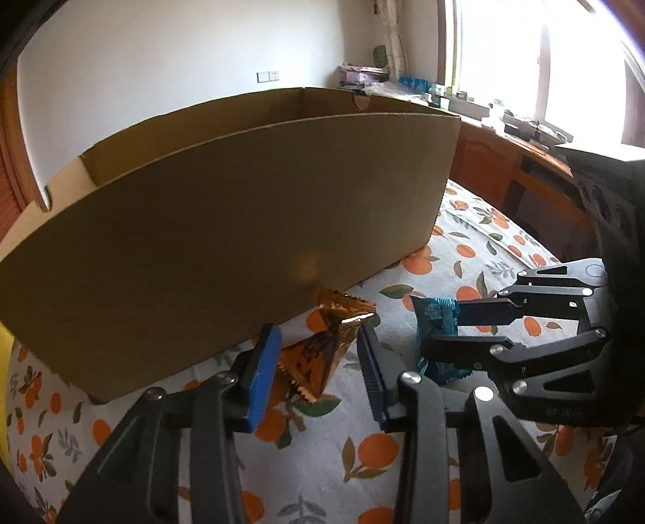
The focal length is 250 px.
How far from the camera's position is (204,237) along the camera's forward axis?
0.087 meters

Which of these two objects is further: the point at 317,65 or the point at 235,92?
the point at 317,65

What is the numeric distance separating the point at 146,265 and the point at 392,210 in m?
0.137

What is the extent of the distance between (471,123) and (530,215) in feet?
2.285

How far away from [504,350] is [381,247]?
10.6 centimetres

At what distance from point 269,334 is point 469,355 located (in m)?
0.098

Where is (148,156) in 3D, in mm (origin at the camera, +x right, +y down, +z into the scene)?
(-200, -129, 215)

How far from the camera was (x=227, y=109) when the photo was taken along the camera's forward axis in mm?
237

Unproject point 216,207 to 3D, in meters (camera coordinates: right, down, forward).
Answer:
(-0.038, -0.022, 0.082)

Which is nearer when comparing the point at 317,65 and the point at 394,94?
the point at 394,94

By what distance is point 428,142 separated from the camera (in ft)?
0.413

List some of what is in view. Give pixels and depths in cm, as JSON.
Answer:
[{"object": "copper-foil snack", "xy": [323, 350], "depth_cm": 12.9}]

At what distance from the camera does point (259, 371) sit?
81 mm

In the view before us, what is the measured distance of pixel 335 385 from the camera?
131 mm

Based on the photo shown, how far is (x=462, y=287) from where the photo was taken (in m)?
0.180

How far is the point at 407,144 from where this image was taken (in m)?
0.117

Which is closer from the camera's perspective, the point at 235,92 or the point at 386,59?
the point at 235,92

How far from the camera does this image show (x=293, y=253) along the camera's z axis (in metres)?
0.122
